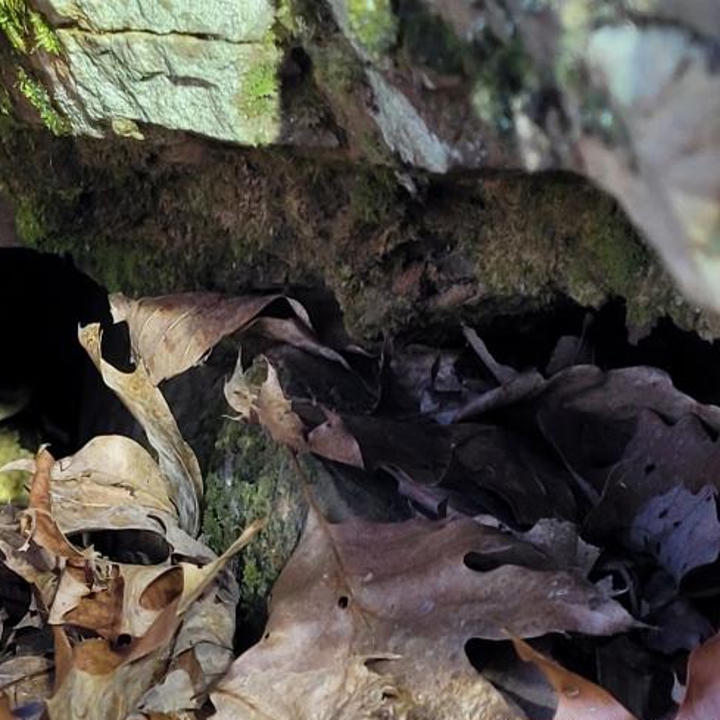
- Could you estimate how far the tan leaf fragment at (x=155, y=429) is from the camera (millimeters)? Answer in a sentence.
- The camera sees the tan leaf fragment at (x=155, y=429) at a depth of 660 millimeters.
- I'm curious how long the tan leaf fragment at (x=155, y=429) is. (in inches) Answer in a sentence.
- The real-world length of the tan leaf fragment at (x=155, y=429) comes to approximately 3.3 inches.
